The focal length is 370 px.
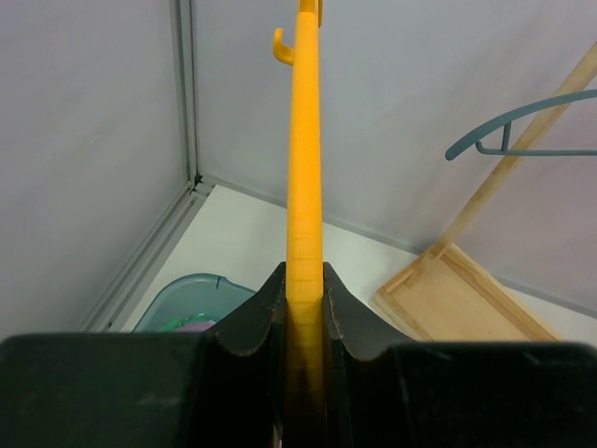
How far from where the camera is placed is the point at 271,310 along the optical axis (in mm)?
95

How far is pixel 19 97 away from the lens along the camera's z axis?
0.38m

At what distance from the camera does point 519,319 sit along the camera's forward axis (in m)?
0.73

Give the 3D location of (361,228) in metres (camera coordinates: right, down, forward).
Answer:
(0.133, 0.008, 0.837)

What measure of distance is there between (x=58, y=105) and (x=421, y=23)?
19.31 inches

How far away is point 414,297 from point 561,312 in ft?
1.18

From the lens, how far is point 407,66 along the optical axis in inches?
22.19

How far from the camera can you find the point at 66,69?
423 millimetres

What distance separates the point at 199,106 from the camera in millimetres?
730

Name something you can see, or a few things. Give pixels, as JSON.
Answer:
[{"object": "yellow-orange hanger", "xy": [304, 149]}]

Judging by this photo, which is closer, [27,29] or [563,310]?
[27,29]

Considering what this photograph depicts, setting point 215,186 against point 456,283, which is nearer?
point 456,283

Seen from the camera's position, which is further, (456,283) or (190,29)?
(456,283)

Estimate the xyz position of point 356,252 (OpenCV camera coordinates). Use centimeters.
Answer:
(11.6, 6.1, 79.4)

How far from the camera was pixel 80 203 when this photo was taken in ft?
1.74

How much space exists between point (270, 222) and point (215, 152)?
198 mm

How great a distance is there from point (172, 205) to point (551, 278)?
0.86m

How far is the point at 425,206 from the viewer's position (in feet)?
2.48
